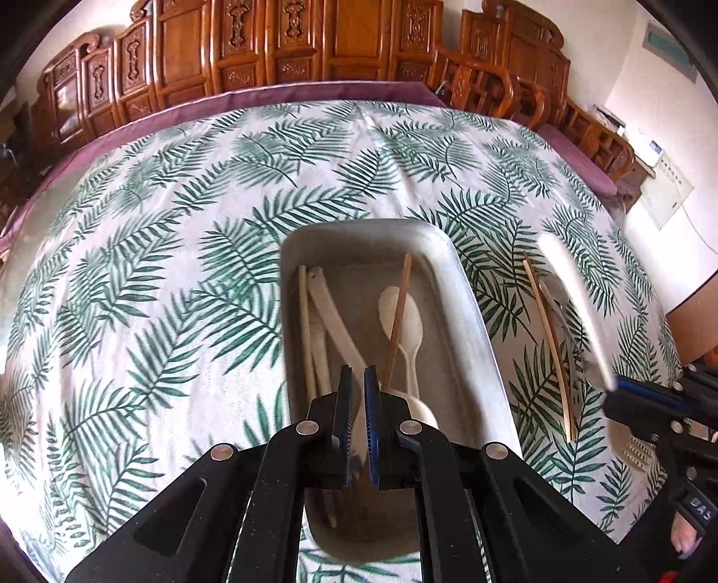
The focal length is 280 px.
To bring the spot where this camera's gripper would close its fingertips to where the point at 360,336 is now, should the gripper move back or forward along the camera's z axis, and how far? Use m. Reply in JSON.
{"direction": "forward", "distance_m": 0.073}

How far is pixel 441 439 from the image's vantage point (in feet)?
0.236

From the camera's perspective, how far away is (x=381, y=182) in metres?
0.300

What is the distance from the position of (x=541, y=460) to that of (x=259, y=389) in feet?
0.762

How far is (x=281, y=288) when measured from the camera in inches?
6.37

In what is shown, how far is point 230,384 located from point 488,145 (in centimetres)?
53.2

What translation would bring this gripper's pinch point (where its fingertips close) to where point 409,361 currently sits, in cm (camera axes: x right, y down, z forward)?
(3.7, 0.6, 6.6)

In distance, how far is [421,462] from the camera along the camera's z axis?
6.4 centimetres

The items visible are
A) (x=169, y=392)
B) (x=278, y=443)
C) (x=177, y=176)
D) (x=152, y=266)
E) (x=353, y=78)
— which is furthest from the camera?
(x=353, y=78)

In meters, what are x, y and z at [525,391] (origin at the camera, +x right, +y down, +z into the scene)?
(0.141, 0.072, 0.194)

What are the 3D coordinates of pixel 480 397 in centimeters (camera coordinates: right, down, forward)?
(8.1, 6.1, 16.3)

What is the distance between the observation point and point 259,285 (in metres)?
0.219

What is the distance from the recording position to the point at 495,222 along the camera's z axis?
11.41 inches

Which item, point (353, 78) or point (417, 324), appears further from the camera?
point (353, 78)

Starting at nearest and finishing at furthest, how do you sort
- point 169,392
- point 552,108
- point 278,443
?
point 278,443 → point 169,392 → point 552,108

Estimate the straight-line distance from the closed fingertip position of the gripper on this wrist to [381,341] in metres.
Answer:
0.075

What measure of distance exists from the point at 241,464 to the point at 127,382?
18.6 centimetres

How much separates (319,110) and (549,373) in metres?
0.515

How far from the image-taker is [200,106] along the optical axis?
2.187 feet

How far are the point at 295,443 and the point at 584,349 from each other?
298mm

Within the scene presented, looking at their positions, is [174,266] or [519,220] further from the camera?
[519,220]

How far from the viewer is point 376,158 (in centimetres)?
32.6

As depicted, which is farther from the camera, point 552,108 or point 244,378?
point 552,108

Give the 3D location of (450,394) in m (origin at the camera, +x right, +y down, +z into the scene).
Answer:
(0.068, 0.066, 0.189)

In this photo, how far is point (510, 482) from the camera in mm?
51

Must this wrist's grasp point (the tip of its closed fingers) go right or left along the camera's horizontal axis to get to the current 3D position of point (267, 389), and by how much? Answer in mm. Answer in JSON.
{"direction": "left", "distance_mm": 64}

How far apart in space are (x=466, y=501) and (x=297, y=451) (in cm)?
4.7
